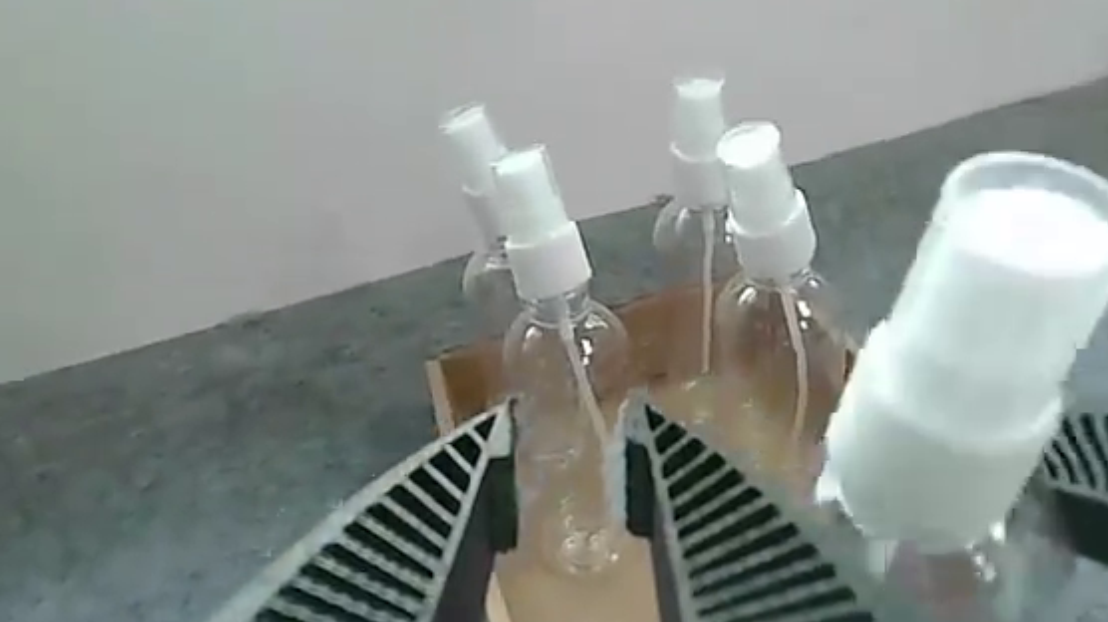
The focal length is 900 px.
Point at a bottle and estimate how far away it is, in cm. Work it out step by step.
Location: (568, 355)
Opposite edges: (504, 364), (630, 356)
Span in pixels = √((630 − 504)² + (364 − 356)²) = 126 px
Physical span ≈ 3.9 cm
Distance from the camera = focal length × physical span / span in pixels = 900 × 3.9 / 126 = 27.9 cm
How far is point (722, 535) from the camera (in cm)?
10.0
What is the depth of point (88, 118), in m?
0.411
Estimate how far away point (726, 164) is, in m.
0.236
